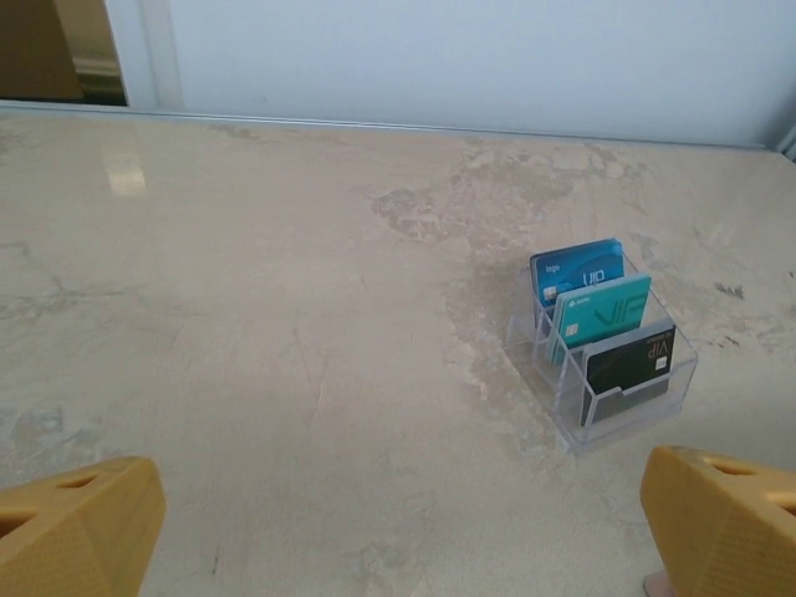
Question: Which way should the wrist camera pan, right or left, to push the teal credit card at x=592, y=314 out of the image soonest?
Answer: left

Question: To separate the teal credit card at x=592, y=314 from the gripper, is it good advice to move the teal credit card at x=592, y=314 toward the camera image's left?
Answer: no

